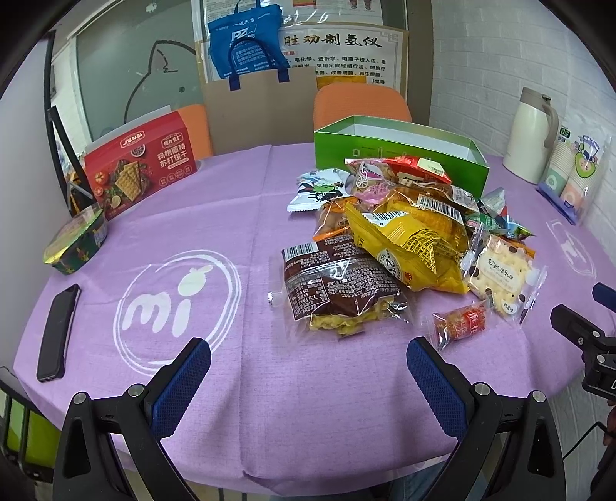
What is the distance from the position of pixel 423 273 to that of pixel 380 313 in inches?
2.11

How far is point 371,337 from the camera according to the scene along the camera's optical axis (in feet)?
0.552

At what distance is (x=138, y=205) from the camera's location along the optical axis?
0.363 m

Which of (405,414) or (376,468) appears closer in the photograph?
(376,468)

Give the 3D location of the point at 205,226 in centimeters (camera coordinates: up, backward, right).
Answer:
(5.8, -28.4, -13.5)

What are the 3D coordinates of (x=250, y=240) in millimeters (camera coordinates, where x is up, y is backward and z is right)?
(34, -256, -65)

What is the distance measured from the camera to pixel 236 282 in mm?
213

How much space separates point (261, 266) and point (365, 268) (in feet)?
0.336

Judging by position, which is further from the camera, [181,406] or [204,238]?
[204,238]

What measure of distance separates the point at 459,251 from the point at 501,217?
0.119 metres

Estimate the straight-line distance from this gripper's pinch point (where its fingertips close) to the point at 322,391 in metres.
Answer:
0.047

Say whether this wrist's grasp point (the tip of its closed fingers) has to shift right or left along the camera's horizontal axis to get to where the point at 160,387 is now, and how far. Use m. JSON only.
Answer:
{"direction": "left", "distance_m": 0.053}

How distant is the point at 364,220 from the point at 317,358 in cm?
10.1

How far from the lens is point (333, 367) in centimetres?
15.4

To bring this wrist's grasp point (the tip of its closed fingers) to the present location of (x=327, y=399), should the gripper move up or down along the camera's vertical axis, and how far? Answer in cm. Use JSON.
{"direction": "down", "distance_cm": 4.9}

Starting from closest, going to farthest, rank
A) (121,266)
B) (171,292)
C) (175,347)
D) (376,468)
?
1. (376,468)
2. (175,347)
3. (171,292)
4. (121,266)

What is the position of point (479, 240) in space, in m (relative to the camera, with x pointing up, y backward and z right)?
(0.029, -0.182, 0.161)

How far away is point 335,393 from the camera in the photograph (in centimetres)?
14.1

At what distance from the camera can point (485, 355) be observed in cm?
14.3

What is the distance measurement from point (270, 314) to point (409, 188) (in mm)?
184

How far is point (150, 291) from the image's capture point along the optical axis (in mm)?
211

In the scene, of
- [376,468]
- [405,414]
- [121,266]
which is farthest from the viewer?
[121,266]

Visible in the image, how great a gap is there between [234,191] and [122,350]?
27.6 cm

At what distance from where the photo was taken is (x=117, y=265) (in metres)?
0.245

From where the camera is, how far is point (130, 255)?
0.257 m

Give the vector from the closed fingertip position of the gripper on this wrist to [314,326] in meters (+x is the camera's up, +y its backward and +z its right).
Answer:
(-0.004, -0.034, 0.004)

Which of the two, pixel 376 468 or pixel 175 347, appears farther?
pixel 175 347
